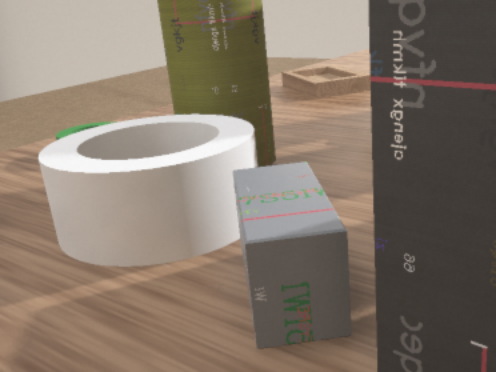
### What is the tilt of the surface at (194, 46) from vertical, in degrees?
0

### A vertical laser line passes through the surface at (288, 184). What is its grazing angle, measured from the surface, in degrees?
90

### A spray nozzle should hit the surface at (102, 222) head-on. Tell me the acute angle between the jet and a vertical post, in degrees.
90

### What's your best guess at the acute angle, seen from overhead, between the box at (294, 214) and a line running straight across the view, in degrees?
86

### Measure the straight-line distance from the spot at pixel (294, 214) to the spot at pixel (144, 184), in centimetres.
9

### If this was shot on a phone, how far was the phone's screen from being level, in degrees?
71

